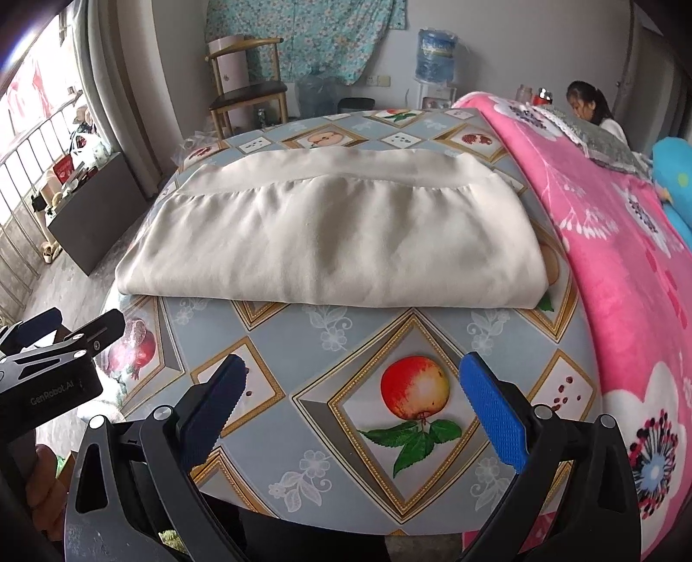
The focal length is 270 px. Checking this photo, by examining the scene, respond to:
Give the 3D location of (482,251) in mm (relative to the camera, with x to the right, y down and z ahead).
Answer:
(122, -30, 229)

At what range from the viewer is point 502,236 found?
247mm

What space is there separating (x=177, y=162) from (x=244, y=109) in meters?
0.574

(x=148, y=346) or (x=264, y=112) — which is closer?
(x=148, y=346)

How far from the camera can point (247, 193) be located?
0.295m

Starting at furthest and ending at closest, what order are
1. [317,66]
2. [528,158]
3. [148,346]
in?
[317,66]
[528,158]
[148,346]

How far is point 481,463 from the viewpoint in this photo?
0.499 ft

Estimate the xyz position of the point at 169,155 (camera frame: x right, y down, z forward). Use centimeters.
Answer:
(-117.3, -81.7, 125.5)

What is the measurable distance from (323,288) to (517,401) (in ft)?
0.534

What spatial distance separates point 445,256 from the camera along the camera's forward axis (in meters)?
0.220

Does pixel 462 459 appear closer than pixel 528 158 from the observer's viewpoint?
Yes

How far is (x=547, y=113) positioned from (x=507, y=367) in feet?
2.719

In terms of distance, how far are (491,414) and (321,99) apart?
184.0 cm

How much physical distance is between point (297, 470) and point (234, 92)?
1.650 meters

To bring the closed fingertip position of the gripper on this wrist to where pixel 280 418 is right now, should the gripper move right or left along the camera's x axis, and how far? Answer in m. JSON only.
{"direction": "left", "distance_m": 0.057}

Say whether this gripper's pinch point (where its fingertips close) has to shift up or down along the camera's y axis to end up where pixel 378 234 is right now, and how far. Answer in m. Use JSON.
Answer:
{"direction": "up", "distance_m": 0.080}

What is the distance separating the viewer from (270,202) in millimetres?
269

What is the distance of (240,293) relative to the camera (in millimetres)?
219

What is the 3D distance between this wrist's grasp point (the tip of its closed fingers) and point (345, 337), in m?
0.094

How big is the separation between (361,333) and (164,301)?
0.733 feet

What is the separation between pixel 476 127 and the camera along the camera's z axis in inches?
17.43

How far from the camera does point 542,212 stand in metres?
0.293

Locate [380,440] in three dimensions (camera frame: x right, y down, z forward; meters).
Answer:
(0.020, 0.116, 0.171)

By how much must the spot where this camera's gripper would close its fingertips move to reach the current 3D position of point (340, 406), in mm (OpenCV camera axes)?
(-11, 57, 59)

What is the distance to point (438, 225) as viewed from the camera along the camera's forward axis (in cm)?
25.5

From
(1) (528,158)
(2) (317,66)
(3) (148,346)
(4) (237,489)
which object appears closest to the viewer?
(4) (237,489)

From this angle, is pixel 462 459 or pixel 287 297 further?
pixel 287 297
